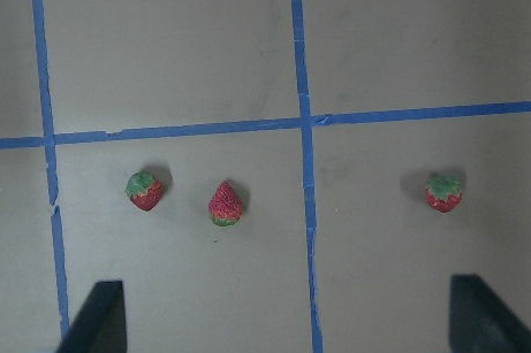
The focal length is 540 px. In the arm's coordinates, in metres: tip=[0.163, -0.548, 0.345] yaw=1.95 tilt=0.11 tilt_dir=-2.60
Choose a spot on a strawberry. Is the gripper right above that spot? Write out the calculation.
Strawberry: pixel (225, 206)
Where the gripper would land: (267, 161)
Error right in the image ≈ -0.040 m
Error up in the image ≈ -0.037 m
Image right, in the arm's axes = (cos(yaw), sin(yaw)) = (cos(1.95), sin(1.95)) = (-0.370, 0.929)
Image up, in the arm's axes = (-sin(yaw), cos(yaw)) = (-0.929, -0.370)
Move = error right × image right + error up × image up = -0.040 × (-0.370, 0.929) + (-0.037) × (-0.929, -0.370) = (0.049, -0.023) m
Target = tip + move = (0.163, -0.548) + (0.049, -0.023) = (0.212, -0.571) m
Length of the move = √(0.049² + (-0.023)²) = 0.054 m
Lined up (within 0.02 m)? 0.054 ≥ 0.02, so no
